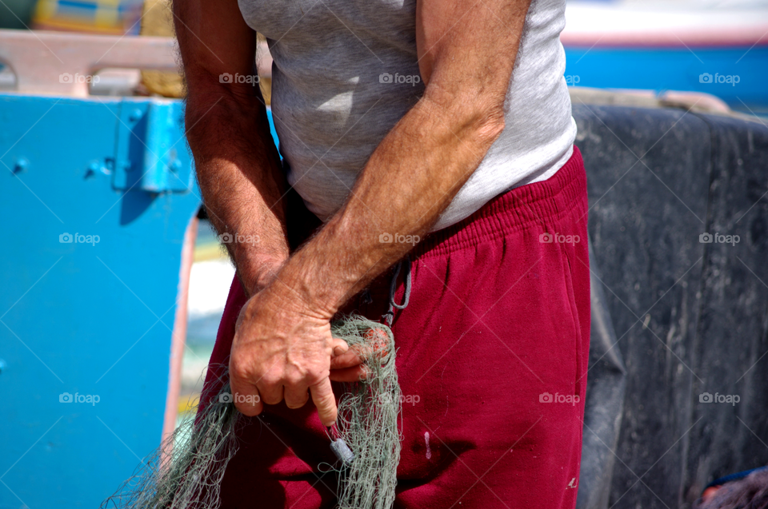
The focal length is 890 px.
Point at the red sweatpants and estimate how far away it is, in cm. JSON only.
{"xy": [458, 367], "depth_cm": 87.4}
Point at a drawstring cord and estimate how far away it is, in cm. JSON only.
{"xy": [394, 289], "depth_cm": 88.4}
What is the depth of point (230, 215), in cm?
92.6
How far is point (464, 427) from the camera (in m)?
0.869
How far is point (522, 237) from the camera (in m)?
0.885
